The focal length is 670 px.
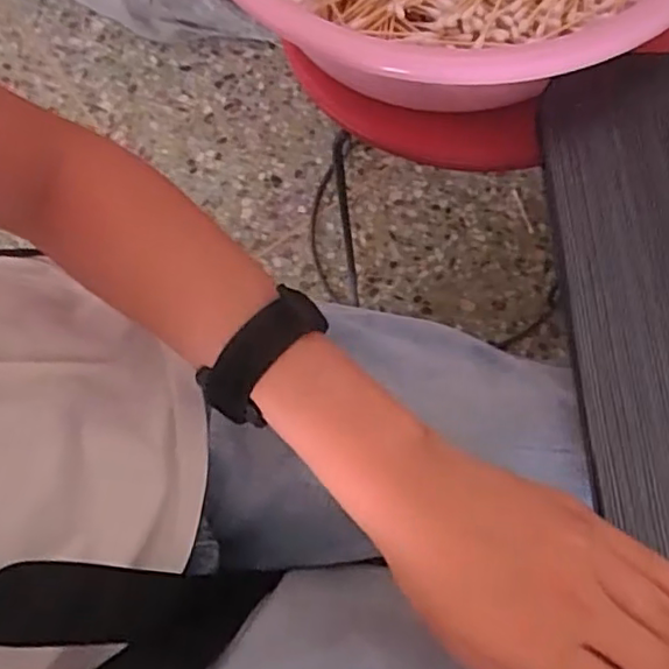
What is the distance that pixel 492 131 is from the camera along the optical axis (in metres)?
0.428

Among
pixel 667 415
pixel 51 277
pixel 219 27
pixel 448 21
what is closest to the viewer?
pixel 667 415

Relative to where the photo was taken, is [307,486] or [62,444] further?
[307,486]

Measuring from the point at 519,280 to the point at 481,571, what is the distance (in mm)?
649

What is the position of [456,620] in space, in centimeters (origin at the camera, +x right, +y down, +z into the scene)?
(4.7, 10.6, 27.2)

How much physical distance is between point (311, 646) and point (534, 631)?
0.130 meters

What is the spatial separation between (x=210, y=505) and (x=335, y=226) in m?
0.550

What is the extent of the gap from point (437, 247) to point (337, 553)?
21.98 inches

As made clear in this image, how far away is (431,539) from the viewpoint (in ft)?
0.892

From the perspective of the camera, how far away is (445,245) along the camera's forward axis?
89.2 cm

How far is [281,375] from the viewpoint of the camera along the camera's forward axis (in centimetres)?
29.1

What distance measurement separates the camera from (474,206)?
2.961 ft

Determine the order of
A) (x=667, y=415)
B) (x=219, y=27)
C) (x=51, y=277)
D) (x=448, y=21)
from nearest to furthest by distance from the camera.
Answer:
1. (x=667, y=415)
2. (x=448, y=21)
3. (x=51, y=277)
4. (x=219, y=27)

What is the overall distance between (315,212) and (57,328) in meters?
0.582

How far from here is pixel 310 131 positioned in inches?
37.75

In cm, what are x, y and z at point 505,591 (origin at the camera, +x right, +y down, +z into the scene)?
(6.4, 9.3, 26.2)

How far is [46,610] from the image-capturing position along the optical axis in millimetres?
312

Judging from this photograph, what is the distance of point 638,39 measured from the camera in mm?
329

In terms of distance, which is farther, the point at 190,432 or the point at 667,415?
the point at 190,432

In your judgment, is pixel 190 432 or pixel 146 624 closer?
pixel 146 624

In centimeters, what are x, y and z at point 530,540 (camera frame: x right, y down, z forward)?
(7.6, 7.7, 26.9)

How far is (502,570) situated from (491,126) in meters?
0.284

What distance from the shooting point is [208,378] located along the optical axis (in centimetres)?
31.0
